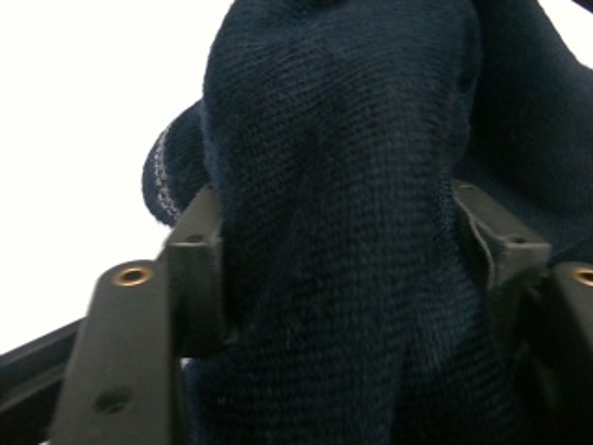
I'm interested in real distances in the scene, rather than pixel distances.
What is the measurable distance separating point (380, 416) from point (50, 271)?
143 mm

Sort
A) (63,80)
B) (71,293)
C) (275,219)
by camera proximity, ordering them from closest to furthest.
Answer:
(275,219) → (71,293) → (63,80)

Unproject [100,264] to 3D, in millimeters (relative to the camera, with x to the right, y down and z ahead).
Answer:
(-79, 17, 165)

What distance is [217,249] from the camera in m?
0.08

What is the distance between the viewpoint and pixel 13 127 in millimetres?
189

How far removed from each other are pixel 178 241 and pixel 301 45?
0.05 m

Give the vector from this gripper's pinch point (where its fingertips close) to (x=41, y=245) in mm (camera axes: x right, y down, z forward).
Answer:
(-115, 7, 52)

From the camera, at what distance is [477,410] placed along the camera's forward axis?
7.2 cm

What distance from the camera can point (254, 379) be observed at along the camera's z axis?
7.3cm

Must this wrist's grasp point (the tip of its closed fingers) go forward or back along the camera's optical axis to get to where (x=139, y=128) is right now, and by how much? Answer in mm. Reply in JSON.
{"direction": "forward", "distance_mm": 92}

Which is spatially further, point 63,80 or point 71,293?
point 63,80

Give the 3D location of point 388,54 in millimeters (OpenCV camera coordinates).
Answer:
(19, -35, 84)

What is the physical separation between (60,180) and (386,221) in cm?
16.2

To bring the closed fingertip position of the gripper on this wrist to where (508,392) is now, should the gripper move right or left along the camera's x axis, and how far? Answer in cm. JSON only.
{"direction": "right", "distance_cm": 2.7}

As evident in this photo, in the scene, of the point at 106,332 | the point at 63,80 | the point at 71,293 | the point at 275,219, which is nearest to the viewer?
the point at 106,332

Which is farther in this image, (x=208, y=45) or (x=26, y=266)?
(x=208, y=45)

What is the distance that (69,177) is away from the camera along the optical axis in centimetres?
18.2

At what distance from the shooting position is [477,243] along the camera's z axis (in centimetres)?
8.4

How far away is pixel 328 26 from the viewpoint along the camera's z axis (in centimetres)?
9.0

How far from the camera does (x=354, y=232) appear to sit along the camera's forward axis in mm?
73

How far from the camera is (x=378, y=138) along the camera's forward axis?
76 mm

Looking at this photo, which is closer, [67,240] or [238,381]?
[238,381]

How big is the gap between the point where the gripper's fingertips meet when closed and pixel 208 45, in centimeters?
18.5

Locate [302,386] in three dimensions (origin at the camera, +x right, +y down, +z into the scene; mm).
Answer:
(1, 29, 71)

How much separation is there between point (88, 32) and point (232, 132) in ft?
0.64

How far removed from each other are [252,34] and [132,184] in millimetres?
116

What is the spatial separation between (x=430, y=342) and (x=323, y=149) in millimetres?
43
